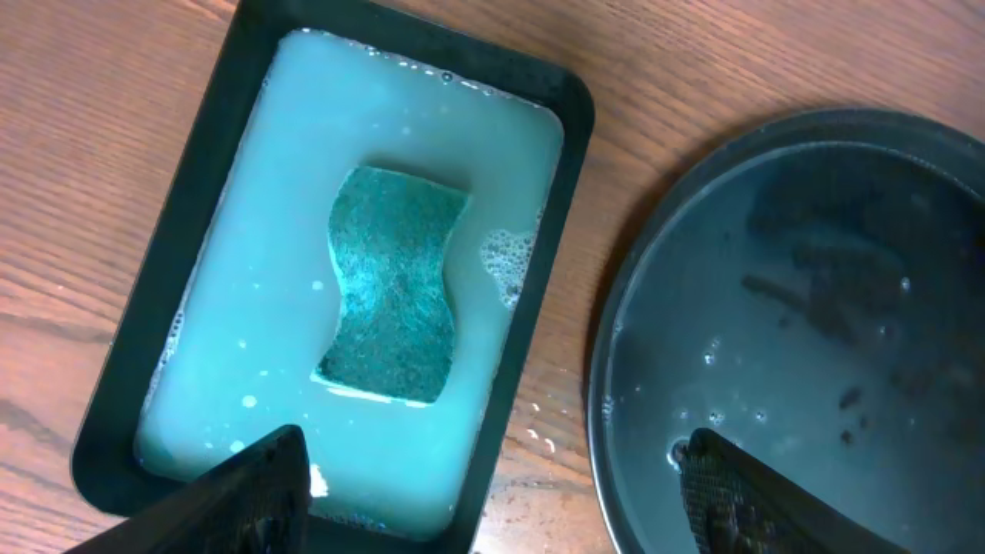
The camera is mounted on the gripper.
the tray at [801, 308] separation from fingertips:
29.0 cm.
the teal sponge at [393, 285] lateral side relative to the gripper:
Left.
lens-to-teal sponge at [393, 285] distance:
25.3 cm.
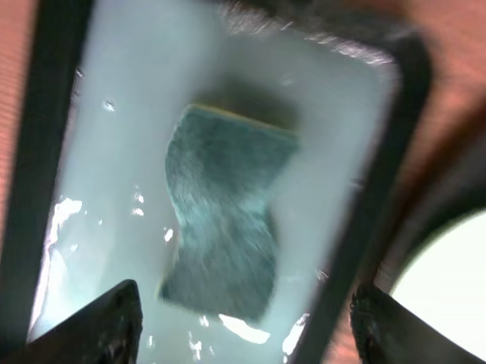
the sponge at [224, 221] separation from fingertips:
8.7 cm.
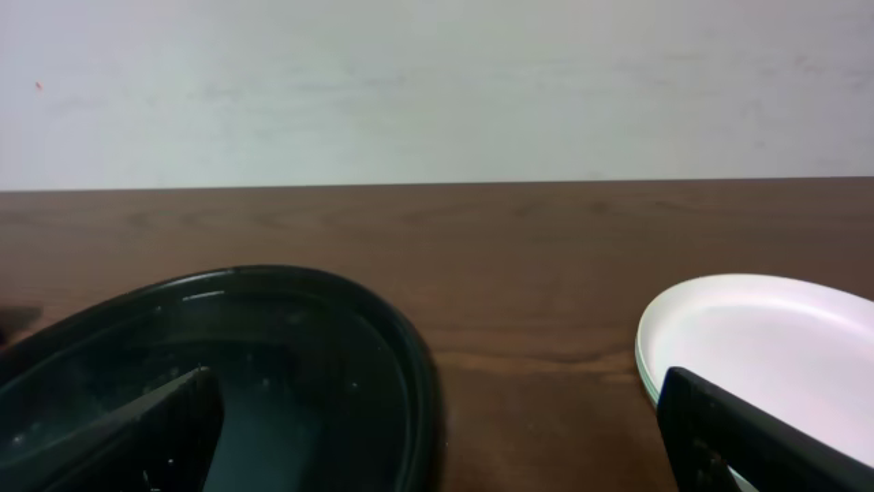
the plates at [765, 335] separation from fingertips:
32.4 cm.
